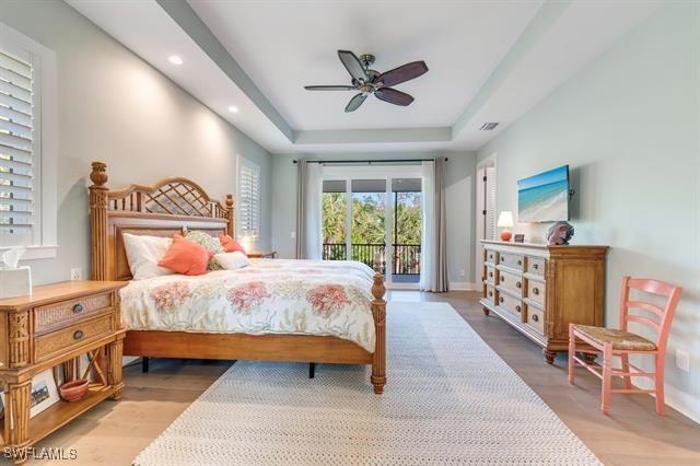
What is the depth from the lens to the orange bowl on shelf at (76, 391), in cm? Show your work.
Opposite edges: (58, 393), (89, 384)
Real span across the view ≈ 20.6 cm
Span in the image = √((89 − 58)² + (393 − 384)²) = 32 px
Focal length ≈ 320 px
Depth = focal length × real span ÷ span in the image = 320 × 20.6 ÷ 32 = 206.0 cm
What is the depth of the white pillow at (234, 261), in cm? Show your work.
Opposite edges: (215, 262), (249, 259)
Real span across the view ≈ 36.4 cm
Span in the image = √((249 − 215)² + (262 − 259)²) = 34 px
Depth = focal length × real span ÷ span in the image = 320 × 36.4 ÷ 34 = 342.6 cm
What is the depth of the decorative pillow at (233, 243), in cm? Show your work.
Opposite edges: (219, 237), (245, 254)
Real span across the view ≈ 38.4 cm
Span in the image = √((245 − 219)² + (254 − 237)²) = 31 px
Depth = focal length × real span ÷ span in the image = 320 × 38.4 ÷ 31 = 396.4 cm
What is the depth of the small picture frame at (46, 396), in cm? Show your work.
Opposite edges: (50, 369), (31, 417)
Real span across the view ≈ 32.6 cm
Span in the image = √((50 − 31)² + (417 − 369)²) = 52 px
Depth = focal length × real span ÷ span in the image = 320 × 32.6 ÷ 52 = 200.6 cm
